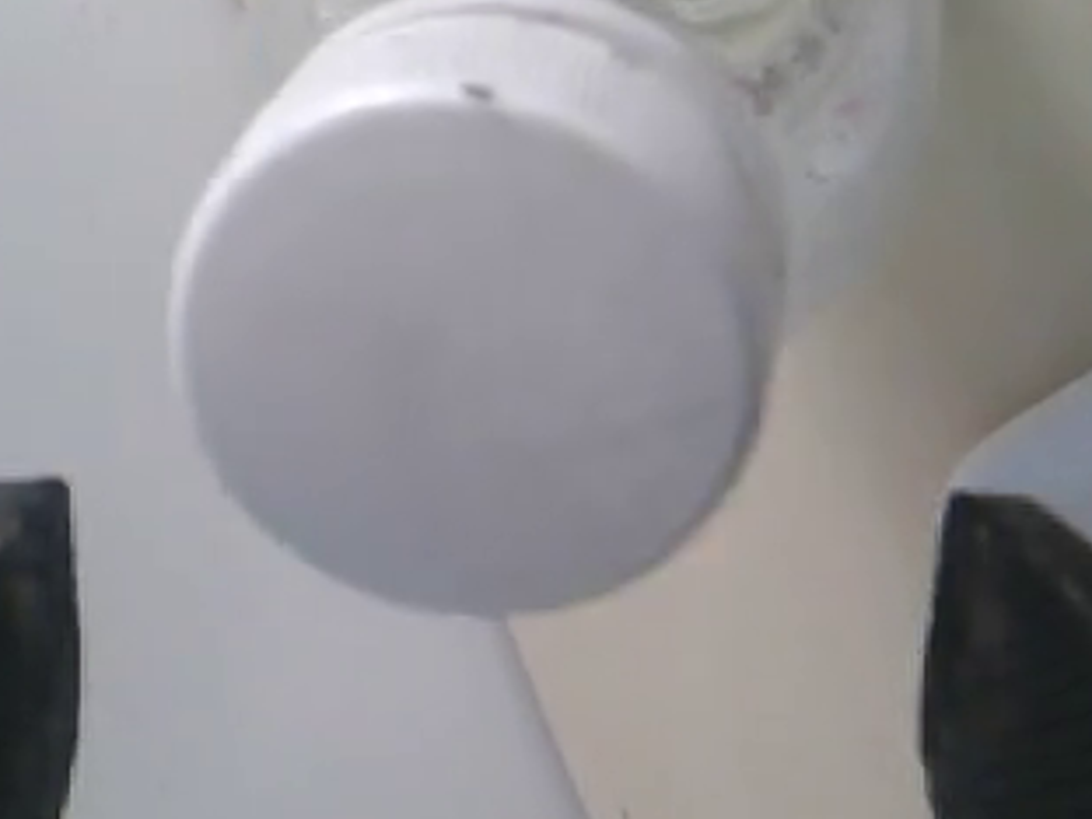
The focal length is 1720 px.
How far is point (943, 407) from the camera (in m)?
0.332
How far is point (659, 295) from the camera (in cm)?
10.2
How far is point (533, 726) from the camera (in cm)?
42.9
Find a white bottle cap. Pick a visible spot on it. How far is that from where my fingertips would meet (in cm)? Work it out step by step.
Where the fingertips would meet: pixel (525, 616), depth ~ 12.0 cm
White bottle cap: pixel (572, 355), depth ~ 10.4 cm
Ahead = object depth - fingertip depth = 10.4 - 12.0 = -1.6 cm
Right of the fingertips ~ 0.3 cm
Down from the fingertips ~ -2.0 cm
Straight-line distance = sqrt(ahead**2 + right**2 + down**2) = sqrt((-1.6)**2 + 0.3**2 + (-2.0)**2) = 2.6 cm
